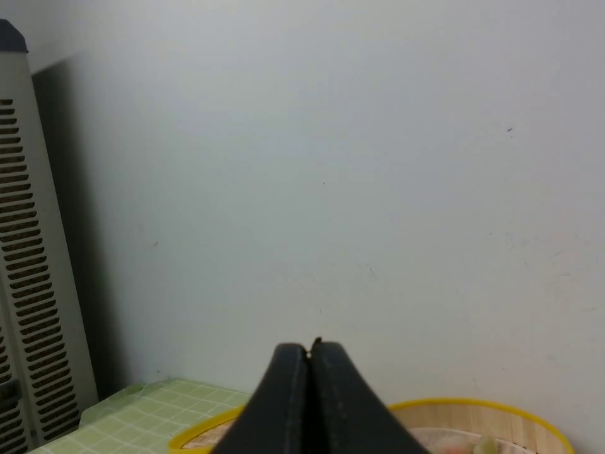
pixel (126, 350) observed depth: 121 cm.
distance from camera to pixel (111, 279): 119 cm.
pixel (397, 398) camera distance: 80 cm.
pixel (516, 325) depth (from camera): 67 cm.
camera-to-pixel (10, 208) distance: 101 cm.
